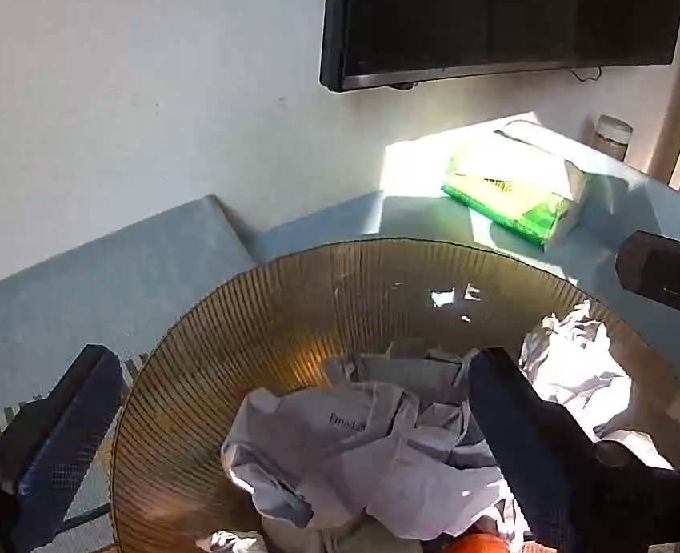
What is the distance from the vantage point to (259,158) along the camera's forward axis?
378 millimetres

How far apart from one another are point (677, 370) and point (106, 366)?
410 mm

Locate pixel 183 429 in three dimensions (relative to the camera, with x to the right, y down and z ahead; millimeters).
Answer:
(-69, 71, 209)

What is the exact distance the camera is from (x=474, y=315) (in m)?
0.296

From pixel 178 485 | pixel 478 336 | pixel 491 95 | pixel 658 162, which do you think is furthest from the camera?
pixel 658 162

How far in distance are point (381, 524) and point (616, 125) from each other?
2.712 feet

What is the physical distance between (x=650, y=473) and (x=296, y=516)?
12.4cm

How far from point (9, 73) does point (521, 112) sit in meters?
0.621

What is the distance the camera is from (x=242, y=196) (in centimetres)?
38.7

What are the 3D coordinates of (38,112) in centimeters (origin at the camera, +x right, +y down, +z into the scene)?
(-17.9, -9.4, 24.0)

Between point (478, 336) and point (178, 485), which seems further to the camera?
point (478, 336)

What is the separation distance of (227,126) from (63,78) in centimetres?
12.9

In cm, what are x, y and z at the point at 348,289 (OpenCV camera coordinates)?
(0.5, 0.8, 29.2)

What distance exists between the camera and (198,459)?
0.691 ft

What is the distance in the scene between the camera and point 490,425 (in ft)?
0.333

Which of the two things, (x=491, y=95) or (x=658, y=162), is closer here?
(x=491, y=95)

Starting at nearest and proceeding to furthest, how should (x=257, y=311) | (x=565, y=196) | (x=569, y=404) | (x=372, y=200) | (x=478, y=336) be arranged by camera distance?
(x=569, y=404)
(x=257, y=311)
(x=478, y=336)
(x=565, y=196)
(x=372, y=200)

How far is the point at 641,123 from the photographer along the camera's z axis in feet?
4.050

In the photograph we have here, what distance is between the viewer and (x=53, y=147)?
259 mm

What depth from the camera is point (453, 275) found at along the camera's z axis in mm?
297

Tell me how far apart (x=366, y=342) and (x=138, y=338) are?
0.148m

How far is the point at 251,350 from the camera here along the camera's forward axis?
10.15 inches

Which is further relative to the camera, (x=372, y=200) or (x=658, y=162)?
(x=658, y=162)
